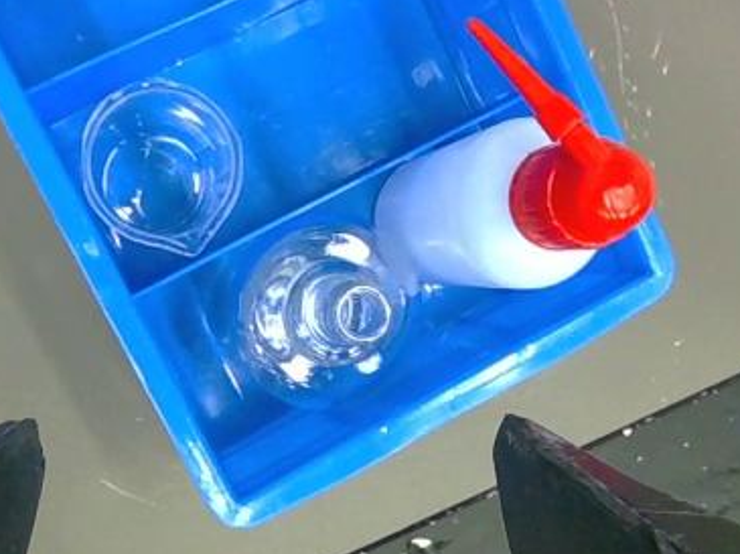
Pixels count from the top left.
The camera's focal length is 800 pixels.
Measured across, the small flask near (x=323, y=305) comes to 6.6 centimeters.
From the camera's viewpoint, the farther of the red nozzle near (x=580, y=193) and the small flask near (x=323, y=305) is the small flask.
Looking through the camera, the white squeeze bottle near (x=513, y=205) is about 25.4 centimeters away.
